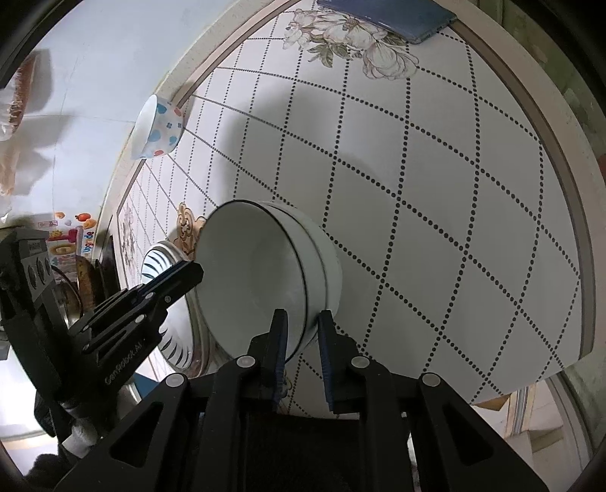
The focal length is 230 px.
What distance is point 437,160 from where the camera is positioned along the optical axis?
0.137 m

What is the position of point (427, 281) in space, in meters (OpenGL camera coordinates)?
(0.091, -0.018, -0.152)

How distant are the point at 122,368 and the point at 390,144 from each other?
222 mm

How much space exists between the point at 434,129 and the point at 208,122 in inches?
10.92

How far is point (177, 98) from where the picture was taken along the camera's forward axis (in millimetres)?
315

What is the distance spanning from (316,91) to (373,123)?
68 millimetres

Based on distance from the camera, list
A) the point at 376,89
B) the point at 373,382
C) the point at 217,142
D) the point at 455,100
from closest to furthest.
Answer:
the point at 373,382 → the point at 455,100 → the point at 376,89 → the point at 217,142

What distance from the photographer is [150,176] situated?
14.91 inches

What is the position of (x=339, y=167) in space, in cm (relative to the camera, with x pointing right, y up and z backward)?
(3.1, 7.2, -17.9)

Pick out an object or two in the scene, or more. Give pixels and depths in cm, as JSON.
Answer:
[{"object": "tiled tabletop", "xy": [436, 197], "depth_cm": 14.2}]

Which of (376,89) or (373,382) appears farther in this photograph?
(376,89)

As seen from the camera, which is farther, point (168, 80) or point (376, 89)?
point (168, 80)

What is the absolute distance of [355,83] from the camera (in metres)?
0.159

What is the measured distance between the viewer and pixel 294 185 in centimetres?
20.3

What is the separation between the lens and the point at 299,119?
0.634 feet

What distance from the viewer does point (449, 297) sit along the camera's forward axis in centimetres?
14.3

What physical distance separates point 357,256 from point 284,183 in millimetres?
94

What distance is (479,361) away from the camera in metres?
0.129
